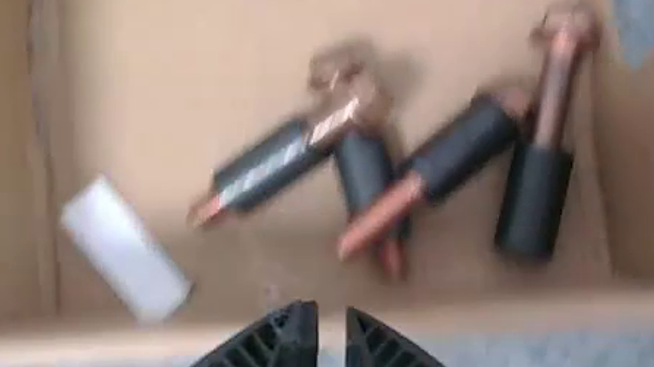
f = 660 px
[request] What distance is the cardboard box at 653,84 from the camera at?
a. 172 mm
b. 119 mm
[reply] a
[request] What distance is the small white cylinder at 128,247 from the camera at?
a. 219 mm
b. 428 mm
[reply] a
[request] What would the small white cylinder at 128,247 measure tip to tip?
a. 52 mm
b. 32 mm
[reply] a
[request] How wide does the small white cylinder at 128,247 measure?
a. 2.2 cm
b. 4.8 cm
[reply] a
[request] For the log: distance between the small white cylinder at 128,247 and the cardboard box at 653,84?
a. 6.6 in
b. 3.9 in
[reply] a
